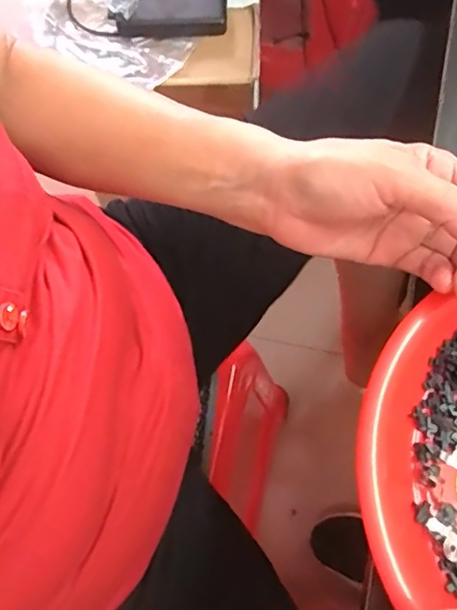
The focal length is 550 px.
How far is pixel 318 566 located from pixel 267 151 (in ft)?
2.69

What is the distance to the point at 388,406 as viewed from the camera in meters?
0.28

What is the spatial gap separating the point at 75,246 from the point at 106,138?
2.64 inches

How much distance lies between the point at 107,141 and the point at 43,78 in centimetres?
6.0

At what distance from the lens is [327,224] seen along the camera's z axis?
0.29 m

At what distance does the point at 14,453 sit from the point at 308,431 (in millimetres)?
859

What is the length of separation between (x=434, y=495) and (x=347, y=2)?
3.002 ft

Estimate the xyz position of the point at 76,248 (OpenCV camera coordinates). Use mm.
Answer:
(-89, -33, 324)

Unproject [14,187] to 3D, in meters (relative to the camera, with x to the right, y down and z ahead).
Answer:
(-0.111, -0.061, 0.285)

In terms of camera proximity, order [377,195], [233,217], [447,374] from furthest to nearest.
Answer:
[233,217] → [447,374] → [377,195]

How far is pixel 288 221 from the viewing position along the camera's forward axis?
289mm

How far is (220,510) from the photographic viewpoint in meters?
0.49

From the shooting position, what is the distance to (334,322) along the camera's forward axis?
1.06m

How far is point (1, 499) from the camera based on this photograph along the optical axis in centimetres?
25.9

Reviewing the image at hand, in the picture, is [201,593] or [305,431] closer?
[201,593]

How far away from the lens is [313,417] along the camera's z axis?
107.6 cm

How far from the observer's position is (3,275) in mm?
260

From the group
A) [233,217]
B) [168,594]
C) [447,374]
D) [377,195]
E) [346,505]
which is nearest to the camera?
[377,195]

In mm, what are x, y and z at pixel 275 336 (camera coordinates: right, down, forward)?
(95, 64, 1099)

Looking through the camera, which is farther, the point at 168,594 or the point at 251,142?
the point at 168,594

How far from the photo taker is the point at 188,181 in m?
0.31

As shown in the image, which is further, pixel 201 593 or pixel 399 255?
pixel 201 593

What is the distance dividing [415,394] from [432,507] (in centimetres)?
5.5
